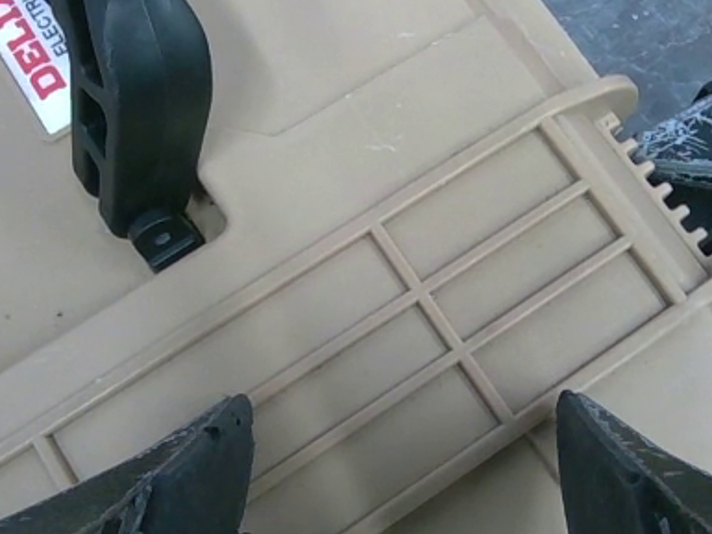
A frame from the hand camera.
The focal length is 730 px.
What is the true 3D distance from the surface at (111, 167) to the surface at (370, 381)?
Roughly 6.8 cm.
What is the true 3D distance from the surface at (337, 377) to the surface at (428, 60)?
Roughly 7.8 cm.
What is the true 3D distance from the surface at (577, 246) to the surface at (533, 193)?
Roughly 1.6 cm.
Estimate how far from the lens the surface at (428, 60) is.
Roughly 17.3 cm.
What's the depth of the surface at (577, 246) in this frame?
Roughly 15.9 cm.
i need the depth for the surface at (533, 193)
Roughly 16.3 cm.
Compute the depth of the surface at (111, 167) in camera coordinates.
Roughly 15.1 cm.
